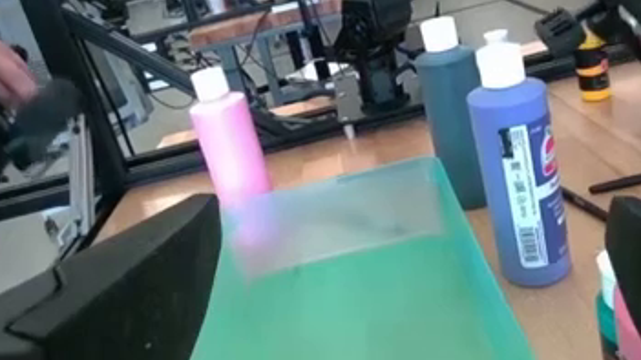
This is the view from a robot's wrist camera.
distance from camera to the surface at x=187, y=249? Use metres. 0.093 metres
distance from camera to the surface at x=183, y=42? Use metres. 2.088 metres
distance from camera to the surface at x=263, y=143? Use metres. 0.769 metres
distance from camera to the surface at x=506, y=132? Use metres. 0.351 metres
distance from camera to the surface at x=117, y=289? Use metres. 0.074 metres
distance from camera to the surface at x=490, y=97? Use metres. 0.353 metres
